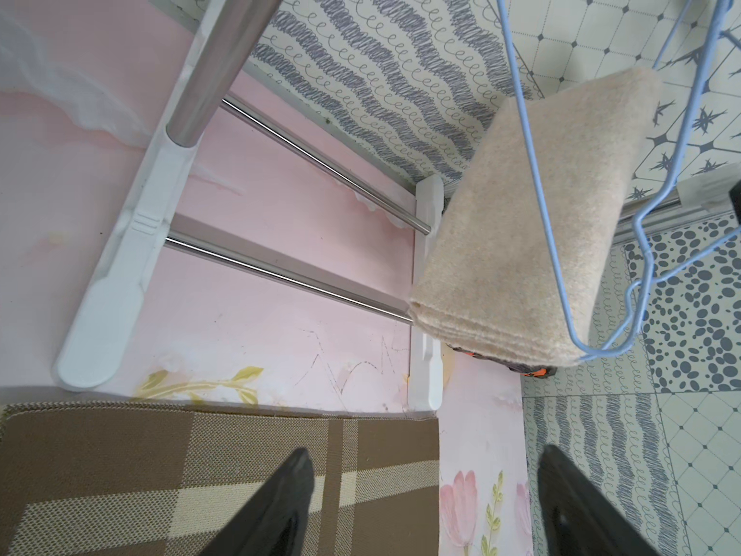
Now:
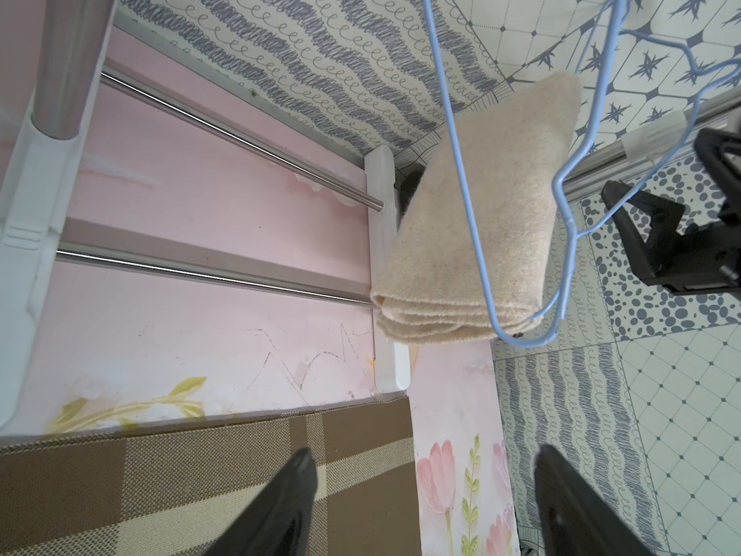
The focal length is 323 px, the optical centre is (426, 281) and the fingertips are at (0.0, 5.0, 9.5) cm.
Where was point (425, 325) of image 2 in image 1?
[462, 340]
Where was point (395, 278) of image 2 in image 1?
[433, 287]
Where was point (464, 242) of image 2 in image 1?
[509, 261]
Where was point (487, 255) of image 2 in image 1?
[536, 284]
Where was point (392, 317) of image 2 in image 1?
[428, 326]
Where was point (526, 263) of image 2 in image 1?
[576, 300]
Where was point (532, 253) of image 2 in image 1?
[584, 287]
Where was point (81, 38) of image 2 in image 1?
[228, 64]
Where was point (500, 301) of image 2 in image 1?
[547, 339]
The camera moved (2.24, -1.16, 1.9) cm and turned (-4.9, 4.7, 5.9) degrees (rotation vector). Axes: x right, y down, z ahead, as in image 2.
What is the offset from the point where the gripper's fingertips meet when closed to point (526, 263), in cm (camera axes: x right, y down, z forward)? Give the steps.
Match in image 1: (576, 300)
Lens distortion: small
Corrected for the turn = (576, 300) rotated by (4.9, -4.7, -5.9) degrees = (545, 259)
Disparity in x = 545 - 526 = 19 px
Pixels from centre = 545 - 426 = 119 px
Depth = (focal length × move right - pixels from centre × move ahead) / disparity = (323 × 2.24 - 119 × 1.9) / 19 = (723.52 - 226.1) / 19 = 497.42 / 19 = 26.2 cm
Right of the camera = (x - centre x) × depth / focal length = (526 - 426) × 26.2 / 323 = 8.1 cm
Down from the camera = (y - centre y) × depth / focal length = (263 - 281) × 26.2 / 323 = -1.5 cm
Offset = (right, down, depth) - fingertips = (8.1, -1.5, 26.2) - (0.0, 5.0, 9.5) = (8.1, -6.5, 16.7) cm
Between the fingers? no
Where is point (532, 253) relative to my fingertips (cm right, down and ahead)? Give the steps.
Match in image 1: (584, 287)
Lens distortion: small
Corrected for the turn = (584, 287) rotated by (4.9, -4.7, -5.9) degrees = (551, 245)
Disparity in x = 551 - 532 = 19 px
Pixels from centre = 551 - 426 = 125 px
Depth = (focal length × move right - pixels from centre × move ahead) / disparity = (323 × 2.24 - 125 × 1.9) / 19 = (723.52 - 237.5) / 19 = 486.02 / 19 = 25.6 cm
Right of the camera = (x - centre x) × depth / focal length = (532 - 426) × 25.6 / 323 = 8.4 cm
Down from the camera = (y - centre y) × depth / focal length = (253 - 281) × 25.6 / 323 = -2.2 cm
Offset = (right, down, depth) - fingertips = (8.4, -2.2, 25.6) - (0.0, 5.0, 9.5) = (8.4, -7.2, 16.1) cm
Between the fingers? no
